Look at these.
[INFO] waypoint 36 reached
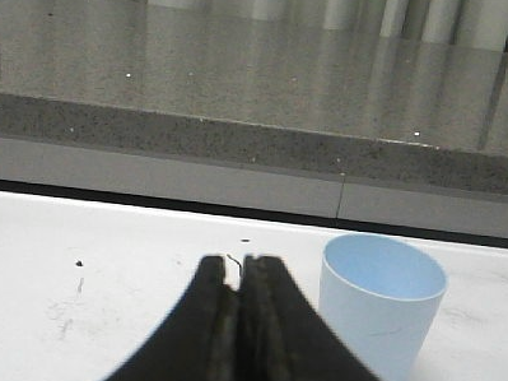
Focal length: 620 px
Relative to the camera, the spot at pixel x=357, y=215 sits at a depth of 0.616m.
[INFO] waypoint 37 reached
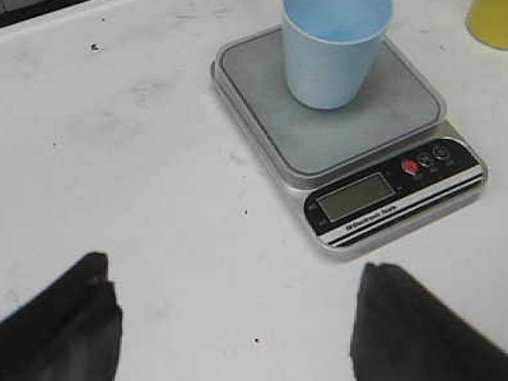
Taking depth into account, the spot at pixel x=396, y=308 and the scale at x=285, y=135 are 0.357m apart.
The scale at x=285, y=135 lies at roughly 0.456m from the camera.
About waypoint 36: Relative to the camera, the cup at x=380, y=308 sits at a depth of 0.357m.
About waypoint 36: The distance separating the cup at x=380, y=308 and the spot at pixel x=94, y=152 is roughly 0.326m.
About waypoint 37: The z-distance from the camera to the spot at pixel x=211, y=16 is 0.576m.
